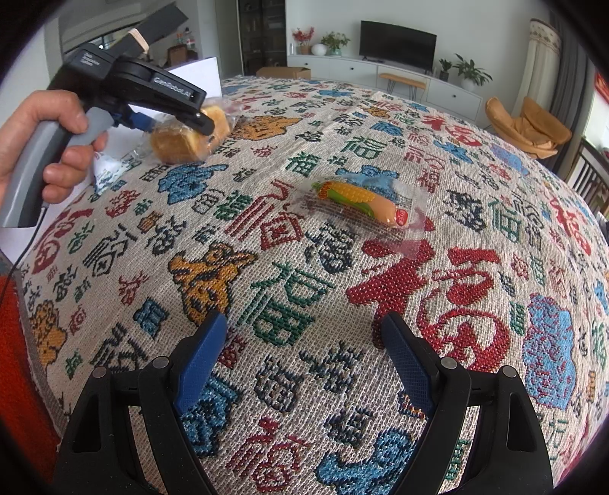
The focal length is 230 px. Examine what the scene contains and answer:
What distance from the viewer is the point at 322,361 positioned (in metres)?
0.104

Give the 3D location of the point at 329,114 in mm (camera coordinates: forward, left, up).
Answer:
(301, -42, 201)

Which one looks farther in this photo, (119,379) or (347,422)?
(347,422)

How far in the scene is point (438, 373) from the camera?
6.1cm

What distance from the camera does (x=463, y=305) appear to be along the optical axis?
4.72 inches

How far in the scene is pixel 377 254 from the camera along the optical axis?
5.70 inches

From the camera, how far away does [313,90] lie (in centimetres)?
40.9

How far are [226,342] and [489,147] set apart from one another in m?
0.462

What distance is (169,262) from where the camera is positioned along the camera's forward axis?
141mm

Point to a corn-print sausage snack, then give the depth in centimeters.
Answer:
[362, 204], 15.0 centimeters

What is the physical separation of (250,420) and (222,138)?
267 mm

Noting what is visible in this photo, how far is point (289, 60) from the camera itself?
2.312 m

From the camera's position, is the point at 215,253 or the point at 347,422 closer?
the point at 347,422

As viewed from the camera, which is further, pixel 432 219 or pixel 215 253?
pixel 432 219

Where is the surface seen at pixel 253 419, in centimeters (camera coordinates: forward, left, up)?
(8.7, 2.2, -7.7)

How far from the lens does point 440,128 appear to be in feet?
0.983

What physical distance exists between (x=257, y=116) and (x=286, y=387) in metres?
0.342

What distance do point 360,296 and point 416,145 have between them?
0.225m

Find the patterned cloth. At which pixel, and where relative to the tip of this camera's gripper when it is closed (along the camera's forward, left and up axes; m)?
[305,267], offset (0.009, -0.001, 0.028)
